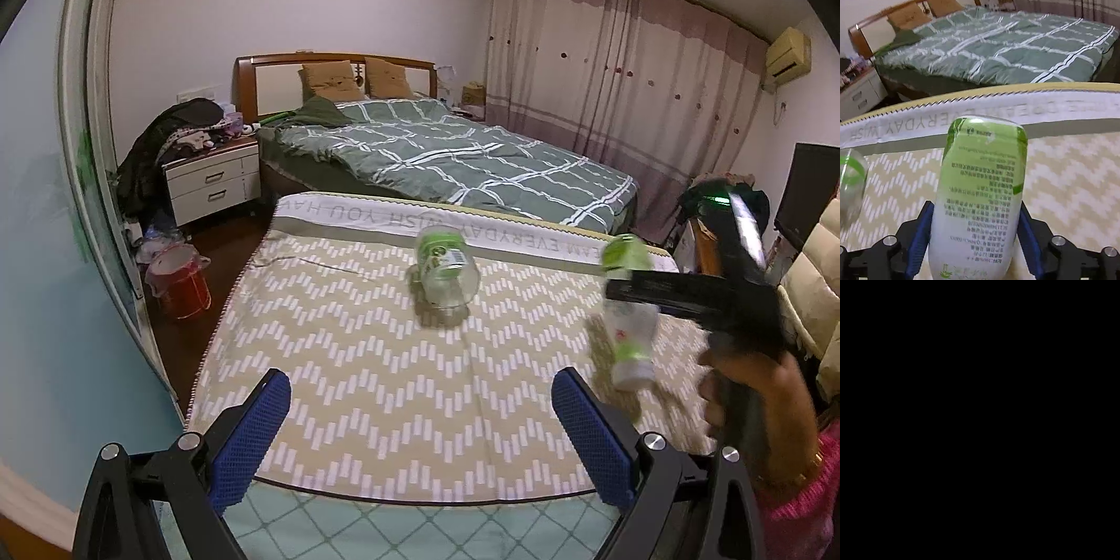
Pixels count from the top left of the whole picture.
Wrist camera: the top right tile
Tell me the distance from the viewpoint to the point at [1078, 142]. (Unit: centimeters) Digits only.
20.2

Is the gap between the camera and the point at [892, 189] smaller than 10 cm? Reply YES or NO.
NO.

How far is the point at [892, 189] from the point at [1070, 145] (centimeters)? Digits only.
22.1

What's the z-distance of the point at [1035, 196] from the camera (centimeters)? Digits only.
16.9

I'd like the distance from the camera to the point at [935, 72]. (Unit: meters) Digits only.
0.934

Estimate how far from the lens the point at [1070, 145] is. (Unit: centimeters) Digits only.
20.2

